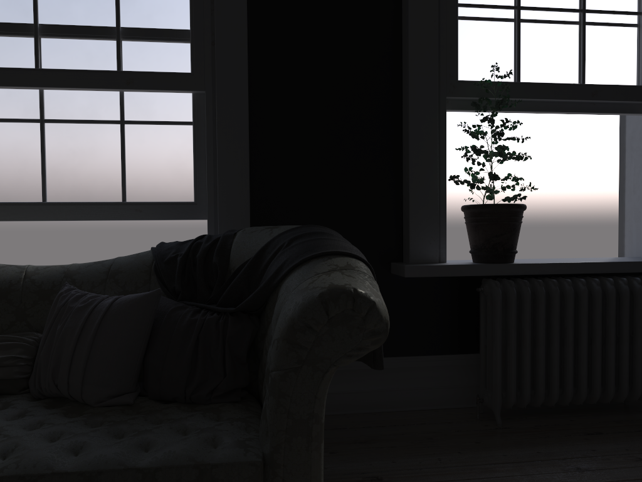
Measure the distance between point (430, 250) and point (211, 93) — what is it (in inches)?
61.1

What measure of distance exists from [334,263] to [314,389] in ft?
1.54

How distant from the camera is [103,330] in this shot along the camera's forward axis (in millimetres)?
2171

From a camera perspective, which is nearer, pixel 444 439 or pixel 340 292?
pixel 340 292

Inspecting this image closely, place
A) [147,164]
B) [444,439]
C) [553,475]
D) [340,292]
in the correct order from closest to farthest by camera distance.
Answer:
1. [340,292]
2. [553,475]
3. [444,439]
4. [147,164]

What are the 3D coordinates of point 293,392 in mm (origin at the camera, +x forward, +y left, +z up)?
(1667, 82, -421)

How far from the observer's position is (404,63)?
333 cm

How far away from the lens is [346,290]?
1.66m

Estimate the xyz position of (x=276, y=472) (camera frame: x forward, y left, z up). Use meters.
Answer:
(1.68, 0.14, -0.66)

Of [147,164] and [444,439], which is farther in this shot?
[147,164]

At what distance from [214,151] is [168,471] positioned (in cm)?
195

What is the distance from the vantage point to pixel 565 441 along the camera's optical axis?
9.54 feet

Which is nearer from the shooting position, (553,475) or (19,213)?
(553,475)

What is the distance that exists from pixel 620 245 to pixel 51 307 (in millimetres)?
3661

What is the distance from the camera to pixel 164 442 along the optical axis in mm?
1759

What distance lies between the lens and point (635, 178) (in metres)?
3.80

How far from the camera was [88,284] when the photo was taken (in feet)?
8.38

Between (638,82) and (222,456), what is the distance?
11.1 ft

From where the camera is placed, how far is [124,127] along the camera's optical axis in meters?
3.14

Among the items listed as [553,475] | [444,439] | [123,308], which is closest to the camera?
[123,308]

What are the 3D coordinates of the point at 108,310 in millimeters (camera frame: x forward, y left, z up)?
(2217, 849, -232)

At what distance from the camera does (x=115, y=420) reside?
6.41 ft

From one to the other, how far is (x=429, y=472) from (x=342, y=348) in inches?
47.4
